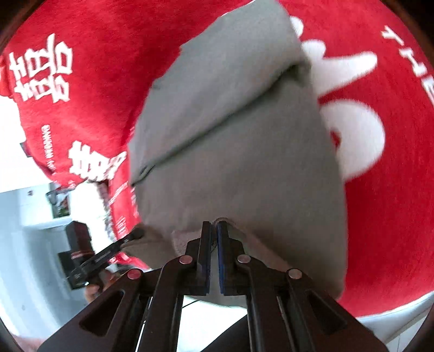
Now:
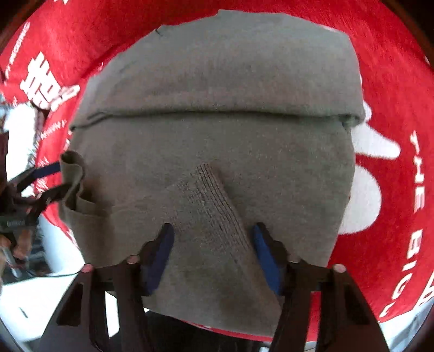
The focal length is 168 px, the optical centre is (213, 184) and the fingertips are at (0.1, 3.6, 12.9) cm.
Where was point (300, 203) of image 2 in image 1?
[294, 166]
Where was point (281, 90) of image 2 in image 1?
[243, 81]
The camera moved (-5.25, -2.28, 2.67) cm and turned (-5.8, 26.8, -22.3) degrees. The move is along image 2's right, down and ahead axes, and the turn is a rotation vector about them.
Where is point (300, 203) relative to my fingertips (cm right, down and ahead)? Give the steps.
Match in image 1: (294, 166)
Lens distortion: significant, but it mostly cancels in the depth
With the camera's turn undone = (294, 166) rotated by (5.8, -26.8, 22.3) degrees = (216, 166)
Shift in x = 216 − 300 = -84 px
Pixels from centre = 216 − 213 = 3 px
Depth = (focal length × move right − pixels from centre × move ahead) / shift = (168 × (-5.25) − 3 × 2.67) / (-84) = (-882 − 8.01) / (-84) = -890.01 / (-84) = 10.6 cm
Right of the camera ≈ 6.2 cm
Down from the camera ≈ 1.3 cm
From the fingertips = (right, down, depth) − fingertips = (6.2, 1.3, 10.6) − (0.1, 3.6, 12.9) = (6.1, -2.3, -2.3) cm
If I closed now, would that point be between the fingertips? no
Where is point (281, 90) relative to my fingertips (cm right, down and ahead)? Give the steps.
Match in image 1: (243, 81)
Lens distortion: significant, but it mostly cancels in the depth
With the camera's turn undone = (243, 81) rotated by (5.8, -26.8, 22.3) degrees = (207, 65)
Shift in x = 207 − 281 = -74 px
Pixels from centre = 207 − 213 = -6 px
Depth = (focal length × move right − pixels from centre × move ahead) / shift = (168 × (-5.25) − (-6) × 2.67) / (-74) = (-882 − (-16.02)) / (-74) = -865.98 / (-74) = 11.7 cm
Right of the camera ≈ 5.8 cm
Down from the camera ≈ -8.1 cm
From the fingertips = (right, down, depth) − fingertips = (5.8, -8.1, 11.7) − (0.1, 3.6, 12.9) = (5.7, -11.7, -1.2) cm
If I closed now, would that point be between the fingertips? no
